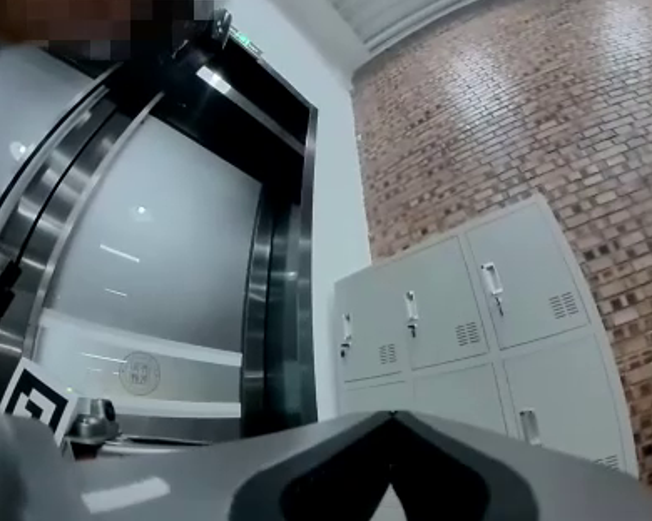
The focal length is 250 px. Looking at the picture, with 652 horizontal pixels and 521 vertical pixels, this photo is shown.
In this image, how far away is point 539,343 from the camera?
0.440 metres

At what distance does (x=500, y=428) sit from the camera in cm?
44.2

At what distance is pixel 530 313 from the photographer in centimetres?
47.7

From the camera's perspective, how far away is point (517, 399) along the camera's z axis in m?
0.436

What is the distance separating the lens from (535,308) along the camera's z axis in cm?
47.1

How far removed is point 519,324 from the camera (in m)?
0.493
